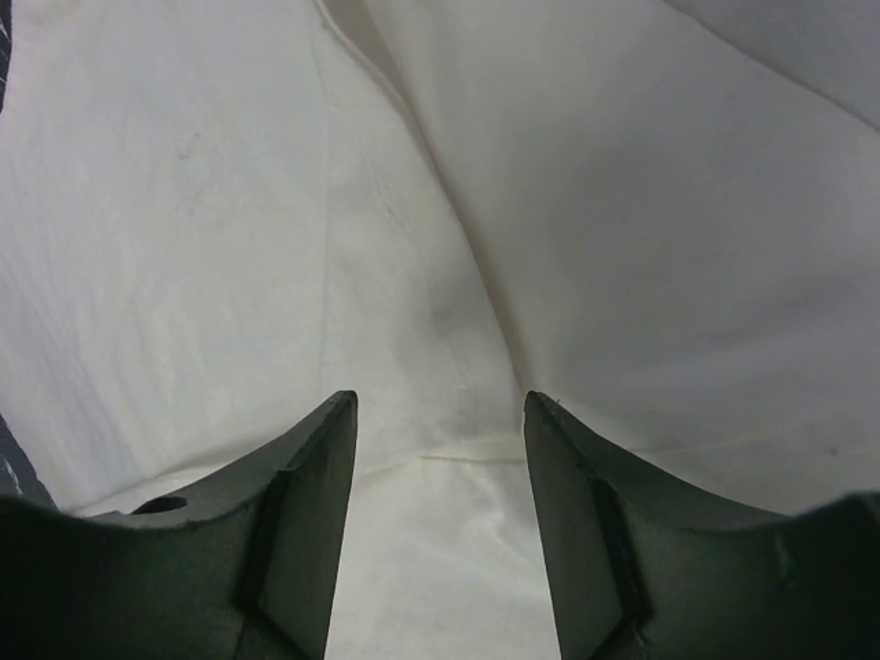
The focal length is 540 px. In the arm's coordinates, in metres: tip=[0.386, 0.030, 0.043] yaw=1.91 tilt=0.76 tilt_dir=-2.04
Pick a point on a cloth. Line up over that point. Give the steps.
Cloth: pixel (437, 206)
Where the gripper would land: (487, 372)
Gap right in the image ≈ -0.018 m
Gap up in the image ≈ 0.050 m
Image right, in the arm's axes = (cos(yaw), sin(yaw)) = (cos(1.91), sin(1.91)) = (-0.333, 0.943)
Image up, in the arm's axes = (-sin(yaw), cos(yaw)) = (-0.943, -0.333)
Move = gap right × image right + gap up × image up = -0.018 × (-0.333, 0.943) + 0.050 × (-0.943, -0.333) = (-0.041, -0.034) m
New position = tip + move = (0.386, 0.030) + (-0.041, -0.034) = (0.345, -0.004) m
Distance to move = √((-0.041)² + (-0.034)²) = 0.053 m
Already lined up (within 0.02 m)? 0.053 ≥ 0.02, so no
